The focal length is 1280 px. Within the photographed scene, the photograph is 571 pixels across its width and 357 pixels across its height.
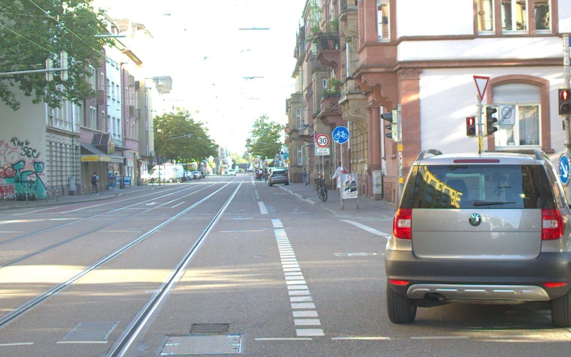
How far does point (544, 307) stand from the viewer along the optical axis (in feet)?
38.1

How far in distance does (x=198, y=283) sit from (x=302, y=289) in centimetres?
205

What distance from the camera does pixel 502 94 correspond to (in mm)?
42200

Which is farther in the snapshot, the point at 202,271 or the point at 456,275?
the point at 202,271

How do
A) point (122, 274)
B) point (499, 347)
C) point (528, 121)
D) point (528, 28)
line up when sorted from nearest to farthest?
point (499, 347)
point (122, 274)
point (528, 121)
point (528, 28)

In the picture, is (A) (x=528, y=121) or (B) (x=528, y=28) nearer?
(A) (x=528, y=121)

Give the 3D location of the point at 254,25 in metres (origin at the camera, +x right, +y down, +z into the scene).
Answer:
(-1.62, -8.05, 67.72)

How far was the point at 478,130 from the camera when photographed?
42.1m

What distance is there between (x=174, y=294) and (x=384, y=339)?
4825mm

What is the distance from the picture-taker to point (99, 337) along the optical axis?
11.6 m

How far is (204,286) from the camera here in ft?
54.0

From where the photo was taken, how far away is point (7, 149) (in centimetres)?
7746

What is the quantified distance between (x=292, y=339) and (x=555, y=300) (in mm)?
2372

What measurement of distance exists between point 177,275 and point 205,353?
8.16 metres

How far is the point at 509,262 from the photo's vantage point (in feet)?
37.2

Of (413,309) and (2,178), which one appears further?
(2,178)

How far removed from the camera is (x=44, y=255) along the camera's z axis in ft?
78.5

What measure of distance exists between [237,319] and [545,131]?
31327 mm

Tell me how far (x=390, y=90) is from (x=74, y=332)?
34.7 meters

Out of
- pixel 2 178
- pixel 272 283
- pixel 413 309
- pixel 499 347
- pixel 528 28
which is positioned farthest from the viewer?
pixel 2 178

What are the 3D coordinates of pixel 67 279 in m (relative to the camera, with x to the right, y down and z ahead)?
(-3.14, 1.43, 18.39)

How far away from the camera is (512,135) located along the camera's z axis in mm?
42746

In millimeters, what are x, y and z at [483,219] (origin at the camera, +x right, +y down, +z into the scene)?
(1765, 358, 11396)
